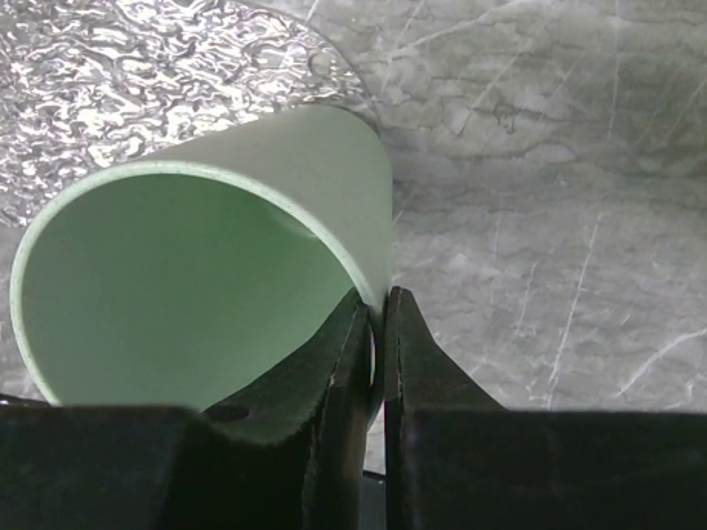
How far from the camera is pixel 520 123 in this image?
0.241m

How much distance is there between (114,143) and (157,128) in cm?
2.1

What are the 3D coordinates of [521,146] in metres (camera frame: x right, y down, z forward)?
(0.070, -0.049, 0.245)

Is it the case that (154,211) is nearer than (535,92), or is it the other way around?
(154,211)

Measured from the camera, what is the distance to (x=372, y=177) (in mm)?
197

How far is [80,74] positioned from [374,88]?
122mm

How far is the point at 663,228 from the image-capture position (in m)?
0.253

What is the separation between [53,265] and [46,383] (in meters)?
0.028

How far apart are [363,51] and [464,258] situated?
100 mm

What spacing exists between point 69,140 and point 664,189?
0.841ft

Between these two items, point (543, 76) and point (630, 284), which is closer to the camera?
point (543, 76)

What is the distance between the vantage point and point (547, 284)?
0.271 metres

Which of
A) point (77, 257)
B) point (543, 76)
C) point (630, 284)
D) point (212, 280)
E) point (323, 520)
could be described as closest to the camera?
point (323, 520)

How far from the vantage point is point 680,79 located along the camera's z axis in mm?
226

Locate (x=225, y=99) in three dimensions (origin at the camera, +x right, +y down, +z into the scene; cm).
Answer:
(-5.3, -6.9, 25.1)

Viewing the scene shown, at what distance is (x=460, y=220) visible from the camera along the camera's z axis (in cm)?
26.3

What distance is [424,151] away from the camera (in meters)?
0.251

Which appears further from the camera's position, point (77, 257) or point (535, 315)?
point (535, 315)

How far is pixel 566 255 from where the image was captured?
0.264 meters

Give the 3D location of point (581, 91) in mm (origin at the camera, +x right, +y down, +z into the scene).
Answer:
(92, -70, 233)

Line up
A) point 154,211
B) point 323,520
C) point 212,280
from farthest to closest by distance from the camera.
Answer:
point 212,280, point 154,211, point 323,520

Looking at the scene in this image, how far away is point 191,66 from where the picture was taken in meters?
0.247

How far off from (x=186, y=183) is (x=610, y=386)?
0.220m
